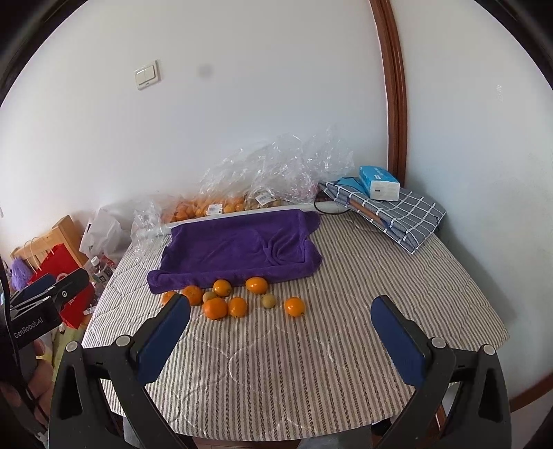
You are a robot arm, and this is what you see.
How much distance separates the camera from the point at (380, 263)? Report lengths in inches.
Around 15.9 inches.
How far does the point at (117, 214) sit from the point at (322, 65)? Report lengths in inches.
Close to 37.8 inches.
What's the depth to the point at (322, 65)? Report lengths in inches.
I'd say 19.7 inches.
Work out how far the point at (366, 309) is from the camera's viewpoint. Report lengths in inches.
It's about 12.7 inches away.
How far is the point at (189, 89) to the point at (261, 302)? Report lengths in inches.
Close to 25.3 inches.
Is the point at (261, 302) at less than 30 inches from the camera?
yes
